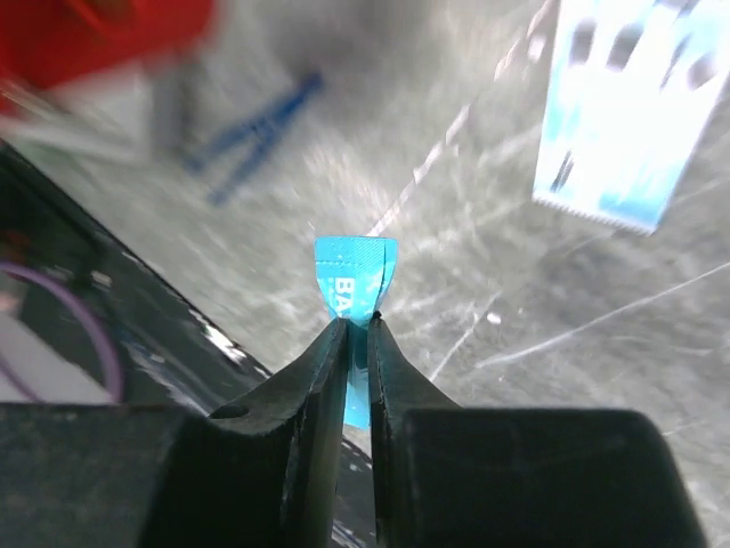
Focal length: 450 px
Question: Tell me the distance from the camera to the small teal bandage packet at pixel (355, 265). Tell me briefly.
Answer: About 14.6 cm.

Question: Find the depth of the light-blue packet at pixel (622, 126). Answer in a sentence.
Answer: I'd say 21.2 cm.

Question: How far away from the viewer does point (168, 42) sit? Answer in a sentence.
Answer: It's roughly 14.2 cm from the lens.

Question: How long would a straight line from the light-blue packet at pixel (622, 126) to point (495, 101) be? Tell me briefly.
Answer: 6.1 cm or so.

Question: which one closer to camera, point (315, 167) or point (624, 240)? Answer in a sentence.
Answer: It's point (624, 240).

